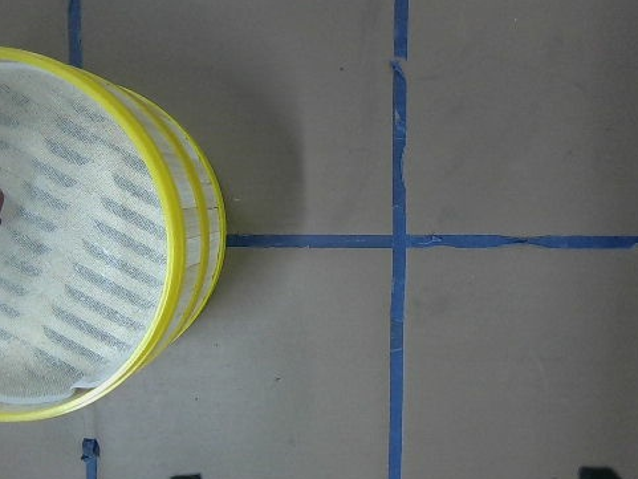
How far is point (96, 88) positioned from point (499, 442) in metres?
0.38

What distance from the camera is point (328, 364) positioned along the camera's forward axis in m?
0.48

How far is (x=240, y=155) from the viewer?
0.47 metres

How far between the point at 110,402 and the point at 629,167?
437mm

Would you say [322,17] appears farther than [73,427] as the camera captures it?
No

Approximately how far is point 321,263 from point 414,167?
0.329 feet

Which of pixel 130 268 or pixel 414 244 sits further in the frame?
pixel 414 244

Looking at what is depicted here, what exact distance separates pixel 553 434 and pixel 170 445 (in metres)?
0.30

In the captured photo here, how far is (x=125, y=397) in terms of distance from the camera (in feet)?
1.63

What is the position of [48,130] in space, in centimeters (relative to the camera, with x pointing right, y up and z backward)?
(-16.9, 6.8, -39.5)

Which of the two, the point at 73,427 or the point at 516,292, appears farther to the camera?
the point at 73,427

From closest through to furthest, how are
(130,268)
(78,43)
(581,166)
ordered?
(130,268), (581,166), (78,43)

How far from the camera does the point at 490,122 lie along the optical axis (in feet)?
1.48

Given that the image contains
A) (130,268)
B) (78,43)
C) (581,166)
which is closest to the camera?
(130,268)

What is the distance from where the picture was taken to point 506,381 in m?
0.47

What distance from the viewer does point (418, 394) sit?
1.557 feet

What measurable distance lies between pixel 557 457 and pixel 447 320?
13.9 cm

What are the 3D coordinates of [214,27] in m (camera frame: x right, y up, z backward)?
(-0.077, 0.157, -0.465)

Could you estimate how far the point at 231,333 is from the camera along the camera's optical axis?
48.4cm

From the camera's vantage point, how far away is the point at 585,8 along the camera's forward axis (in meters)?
0.44

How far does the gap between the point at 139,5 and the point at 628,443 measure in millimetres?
497

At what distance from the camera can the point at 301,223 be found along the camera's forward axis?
47.1 cm

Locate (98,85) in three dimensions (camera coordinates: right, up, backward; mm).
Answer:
(-125, 87, -358)
